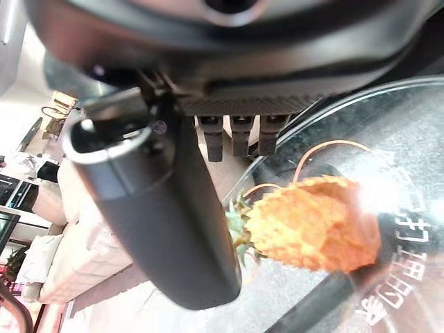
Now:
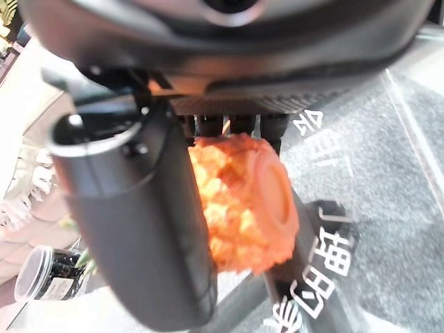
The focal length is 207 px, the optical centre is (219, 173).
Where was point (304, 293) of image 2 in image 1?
[387, 292]
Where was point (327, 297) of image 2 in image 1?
[404, 297]
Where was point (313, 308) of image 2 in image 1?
[394, 304]
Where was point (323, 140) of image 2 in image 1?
[395, 179]
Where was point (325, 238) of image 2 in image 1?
[401, 255]
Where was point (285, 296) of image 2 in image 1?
[372, 295]
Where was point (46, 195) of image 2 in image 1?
hidden
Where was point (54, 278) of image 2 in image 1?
hidden
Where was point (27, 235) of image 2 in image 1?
hidden
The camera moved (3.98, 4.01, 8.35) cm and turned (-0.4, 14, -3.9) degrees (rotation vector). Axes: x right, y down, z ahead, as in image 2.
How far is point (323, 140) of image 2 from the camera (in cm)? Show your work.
Same point in image 1: (395, 179)
Lens distortion: small
Corrected for the turn = (395, 179) rotated by (0.4, -14, 3.9) degrees = (321, 185)
Disparity in y = 185 - 140 = 45 px
Pixels from centre = 185 - 173 = 12 px
Depth = (focal length · move down - pixels from centre · move ahead) / disparity = (207 · 4.01 - 12 · 8.35) / 45 = (830.07 - 100.2) / 45 = 729.87 / 45 = 16.2 cm
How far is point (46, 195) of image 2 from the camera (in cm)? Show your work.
Same point in image 1: hidden, so can't triangulate
Estimated depth ≈ 57.4 cm
